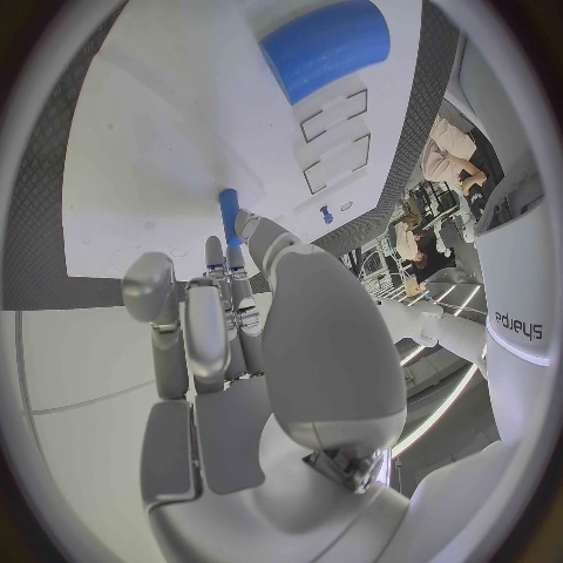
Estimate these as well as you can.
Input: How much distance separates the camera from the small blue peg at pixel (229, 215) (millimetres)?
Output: ~123 millimetres
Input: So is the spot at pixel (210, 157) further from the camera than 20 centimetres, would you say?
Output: no
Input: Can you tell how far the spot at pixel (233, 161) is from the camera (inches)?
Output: ~4.4 inches
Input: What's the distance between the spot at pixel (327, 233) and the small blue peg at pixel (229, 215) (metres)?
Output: ~0.282 metres
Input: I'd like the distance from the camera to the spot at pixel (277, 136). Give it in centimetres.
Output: ~10.6 centimetres
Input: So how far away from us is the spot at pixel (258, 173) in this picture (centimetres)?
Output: ~13.3 centimetres
